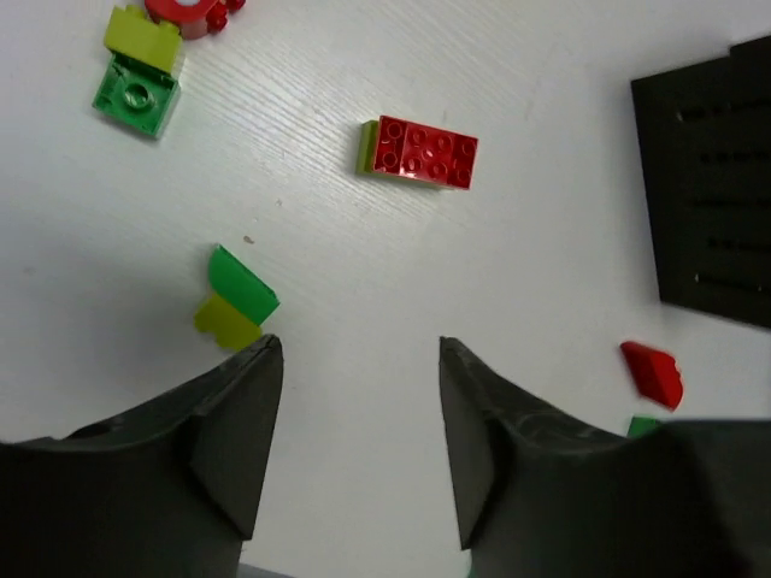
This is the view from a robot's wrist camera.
1. To centre the yellow brick at (151, 42) in the shot, which way should the camera pan, left or right?
A. left B. right
A
2. Of the two sideways gaps around the small green brick at (137, 95), is the gap to the left border the smaller one?
A. yes B. no
A
